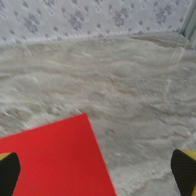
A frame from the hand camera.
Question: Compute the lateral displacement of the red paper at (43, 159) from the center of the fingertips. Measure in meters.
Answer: left by 0.073 meters

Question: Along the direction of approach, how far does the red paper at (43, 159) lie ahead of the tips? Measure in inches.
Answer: approximately 4.0 inches

